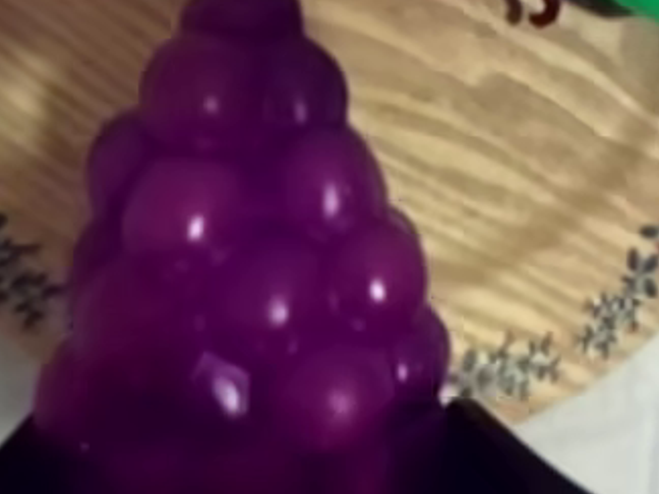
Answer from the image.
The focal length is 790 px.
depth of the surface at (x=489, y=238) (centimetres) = 24.7
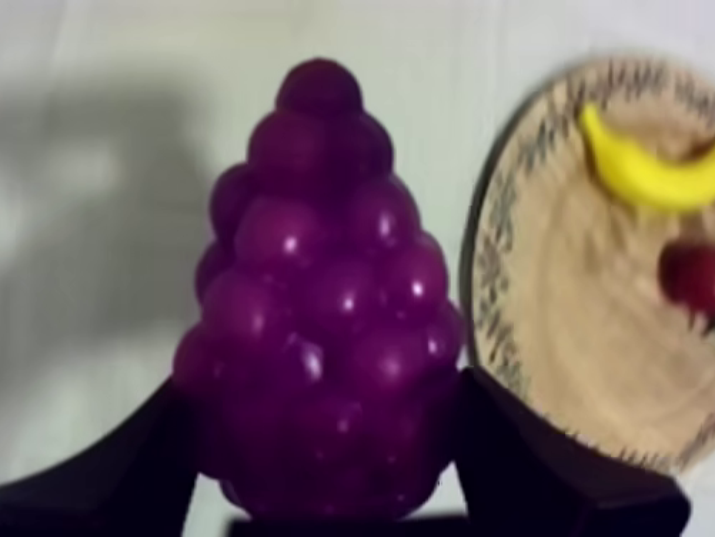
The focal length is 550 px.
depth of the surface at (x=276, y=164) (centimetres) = 11.4
